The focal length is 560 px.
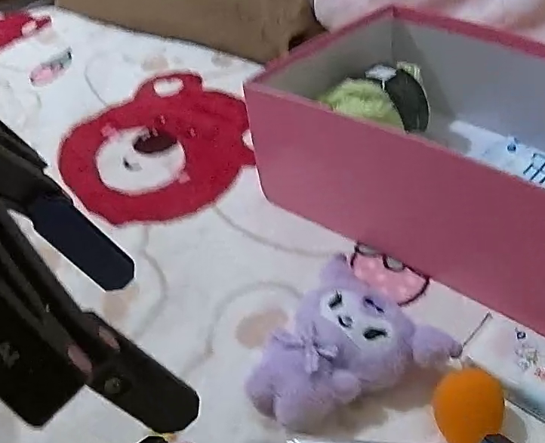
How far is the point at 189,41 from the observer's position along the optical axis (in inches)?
28.41

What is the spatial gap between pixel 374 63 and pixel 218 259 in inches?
9.85

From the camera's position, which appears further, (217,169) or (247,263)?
(217,169)

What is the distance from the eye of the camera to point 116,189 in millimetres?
490

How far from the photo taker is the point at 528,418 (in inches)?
11.13

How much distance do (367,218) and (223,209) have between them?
12.6 cm

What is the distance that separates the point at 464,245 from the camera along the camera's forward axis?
1.115 ft

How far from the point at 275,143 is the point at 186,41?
381 mm

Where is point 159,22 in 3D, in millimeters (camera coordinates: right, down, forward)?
(-160, -282, 744)

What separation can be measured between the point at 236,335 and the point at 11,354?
24.9 cm

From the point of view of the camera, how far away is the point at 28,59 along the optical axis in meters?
0.765

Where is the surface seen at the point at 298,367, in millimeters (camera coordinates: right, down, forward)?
(14, 78, 296)

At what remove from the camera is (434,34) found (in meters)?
0.490

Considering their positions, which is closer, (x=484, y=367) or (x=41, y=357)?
(x=41, y=357)

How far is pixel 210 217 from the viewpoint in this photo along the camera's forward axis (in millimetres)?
452

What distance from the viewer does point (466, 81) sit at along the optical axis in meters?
0.496

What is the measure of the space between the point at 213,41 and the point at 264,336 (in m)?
0.453

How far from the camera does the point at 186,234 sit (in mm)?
437

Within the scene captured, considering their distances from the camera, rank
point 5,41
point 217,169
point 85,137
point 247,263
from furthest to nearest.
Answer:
point 5,41 > point 85,137 > point 217,169 > point 247,263

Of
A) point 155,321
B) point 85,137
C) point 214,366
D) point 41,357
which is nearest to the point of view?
point 41,357

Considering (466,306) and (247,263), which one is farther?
(247,263)

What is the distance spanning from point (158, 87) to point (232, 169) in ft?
0.676

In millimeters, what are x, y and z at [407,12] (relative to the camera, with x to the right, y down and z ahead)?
(122, -201, 496)
